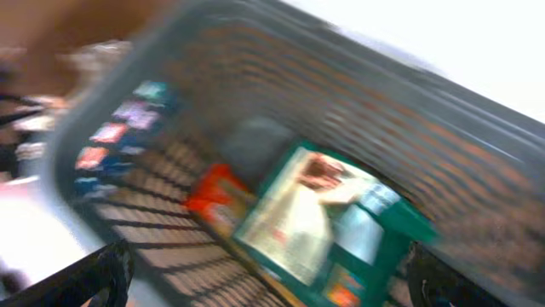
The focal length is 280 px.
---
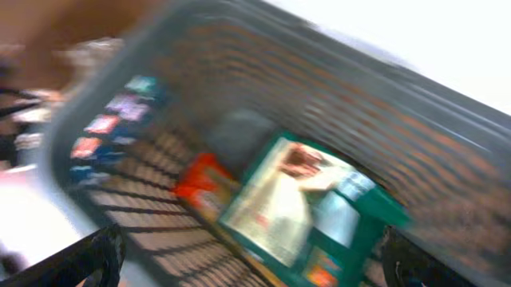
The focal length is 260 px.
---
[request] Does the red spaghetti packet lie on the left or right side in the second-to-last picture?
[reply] Left
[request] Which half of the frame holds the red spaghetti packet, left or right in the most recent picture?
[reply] Left
